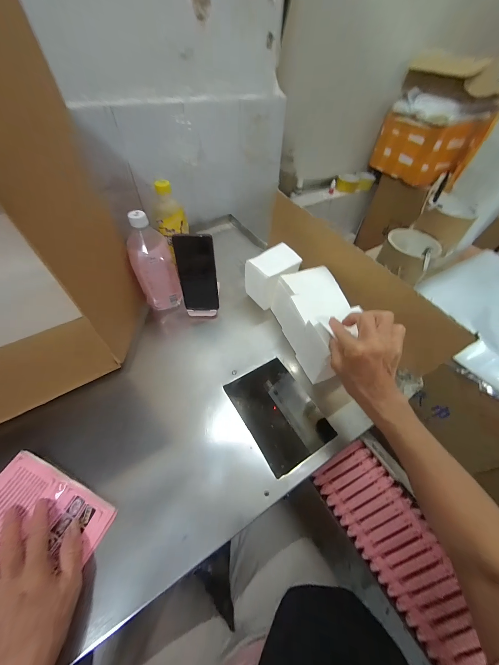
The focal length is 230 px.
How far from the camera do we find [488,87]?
2.220 ft

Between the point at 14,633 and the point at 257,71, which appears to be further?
the point at 257,71

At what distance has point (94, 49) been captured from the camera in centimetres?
38.7

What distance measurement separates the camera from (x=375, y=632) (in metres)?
0.336

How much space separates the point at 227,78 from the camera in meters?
0.546

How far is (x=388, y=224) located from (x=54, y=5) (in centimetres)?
115.7

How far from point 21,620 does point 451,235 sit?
32.53 inches

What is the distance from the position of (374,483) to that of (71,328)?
0.693 m

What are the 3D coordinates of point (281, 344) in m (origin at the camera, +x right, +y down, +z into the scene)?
(0.067, 0.026, 0.490)

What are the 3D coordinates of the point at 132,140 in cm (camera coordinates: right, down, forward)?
(-26.0, -42.7, 52.0)

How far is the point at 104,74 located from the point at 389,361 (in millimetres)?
669

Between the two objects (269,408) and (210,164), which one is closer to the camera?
(269,408)

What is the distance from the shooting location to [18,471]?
1.061 ft

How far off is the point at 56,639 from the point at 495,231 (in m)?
1.377

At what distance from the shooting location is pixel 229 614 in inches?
16.45

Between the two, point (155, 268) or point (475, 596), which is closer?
point (475, 596)

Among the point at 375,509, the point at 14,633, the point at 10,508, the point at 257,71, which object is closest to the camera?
the point at 14,633

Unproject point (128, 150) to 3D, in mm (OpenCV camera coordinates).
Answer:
(-275, -414, 531)

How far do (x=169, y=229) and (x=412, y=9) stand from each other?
1.407 meters

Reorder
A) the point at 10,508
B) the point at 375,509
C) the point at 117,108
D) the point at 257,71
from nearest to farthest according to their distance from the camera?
the point at 10,508, the point at 375,509, the point at 117,108, the point at 257,71

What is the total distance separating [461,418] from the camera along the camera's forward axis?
1.696 feet

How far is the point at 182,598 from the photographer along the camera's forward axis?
15.00 inches

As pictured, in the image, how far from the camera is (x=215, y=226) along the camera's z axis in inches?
29.49
